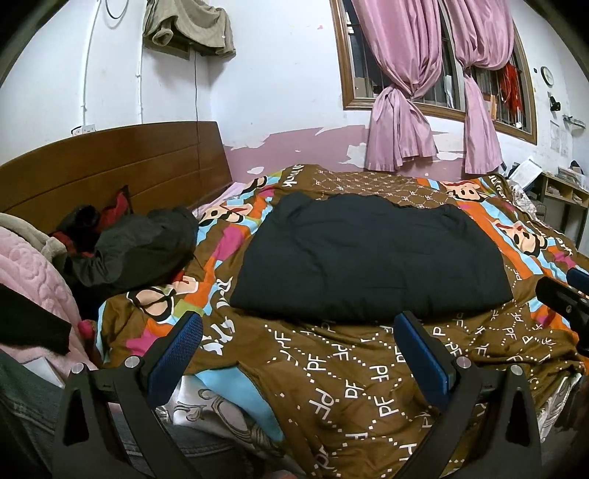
how much behind the large black garment located at x=368, y=258 is point x=457, y=197
Roughly is fine.
=> 0.68 meters
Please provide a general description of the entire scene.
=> The photo shows a bedroom with a bed covered by a brown and multicoloured printed cover, on which a large black piece of fabric is laid out. Clothing and other fabrics are piled at the left, and a window with tied pink curtains is set in a wall with peeling paint. Dark gripper fingers with blue pads are visible in the foreground.
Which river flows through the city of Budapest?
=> The Danube
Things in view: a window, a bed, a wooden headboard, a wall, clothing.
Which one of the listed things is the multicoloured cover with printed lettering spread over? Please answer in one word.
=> Bed
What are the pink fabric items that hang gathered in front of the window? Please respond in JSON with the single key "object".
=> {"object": "curtains"}
